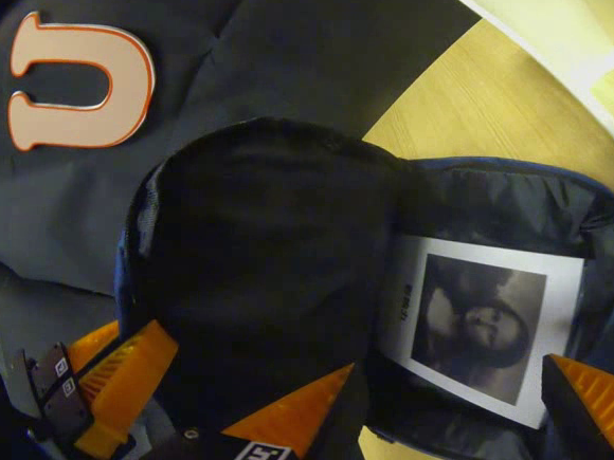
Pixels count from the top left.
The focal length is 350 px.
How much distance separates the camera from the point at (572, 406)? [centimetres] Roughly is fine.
Relative to the camera, the point at (572, 406) sits at a depth of 7 cm.
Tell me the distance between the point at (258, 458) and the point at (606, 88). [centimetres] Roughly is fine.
Straight-line distance, the point at (258, 458) to the point at (606, 88): 37 cm.
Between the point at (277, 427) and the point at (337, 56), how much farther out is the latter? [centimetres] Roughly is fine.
Measured from the camera, the point at (337, 56) sits behind the point at (277, 427) by 32 cm.
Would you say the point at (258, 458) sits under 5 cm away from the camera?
no
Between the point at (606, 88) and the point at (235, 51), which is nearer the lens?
Between the point at (235, 51) and the point at (606, 88), the one closer to the camera is the point at (606, 88).
